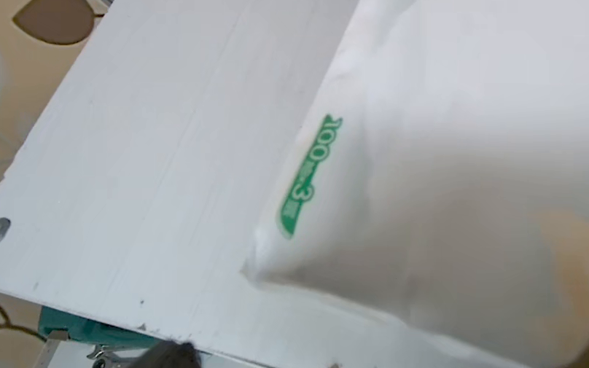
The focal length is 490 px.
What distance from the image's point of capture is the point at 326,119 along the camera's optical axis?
4.59 inches

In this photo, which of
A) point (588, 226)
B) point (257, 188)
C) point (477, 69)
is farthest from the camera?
point (257, 188)

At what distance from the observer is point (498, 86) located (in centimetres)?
9.8

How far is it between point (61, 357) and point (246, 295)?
1.992ft

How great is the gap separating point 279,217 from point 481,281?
4.5 cm

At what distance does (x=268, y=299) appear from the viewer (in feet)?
0.576

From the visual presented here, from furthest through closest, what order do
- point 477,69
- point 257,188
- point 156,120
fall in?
point 156,120
point 257,188
point 477,69

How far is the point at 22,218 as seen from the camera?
255 mm

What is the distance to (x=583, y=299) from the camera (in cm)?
7.9

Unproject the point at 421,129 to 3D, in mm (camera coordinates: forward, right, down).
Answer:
(104, 28, -11)

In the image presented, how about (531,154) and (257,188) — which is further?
(257,188)

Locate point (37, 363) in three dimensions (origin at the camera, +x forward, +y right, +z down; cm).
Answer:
(79.0, -31.7, 20.7)

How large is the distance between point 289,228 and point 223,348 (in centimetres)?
8.2

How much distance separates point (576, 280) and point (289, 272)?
2.17 inches

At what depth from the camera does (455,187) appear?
0.096 metres

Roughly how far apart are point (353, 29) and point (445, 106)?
1.42 inches

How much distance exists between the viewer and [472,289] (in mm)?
89

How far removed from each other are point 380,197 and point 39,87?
710mm

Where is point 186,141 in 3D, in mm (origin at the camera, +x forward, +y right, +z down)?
(225, -43, -18)

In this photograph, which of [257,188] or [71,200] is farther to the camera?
[71,200]

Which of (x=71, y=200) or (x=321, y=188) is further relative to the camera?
(x=71, y=200)

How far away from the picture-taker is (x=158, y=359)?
104 mm

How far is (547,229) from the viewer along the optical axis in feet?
0.278
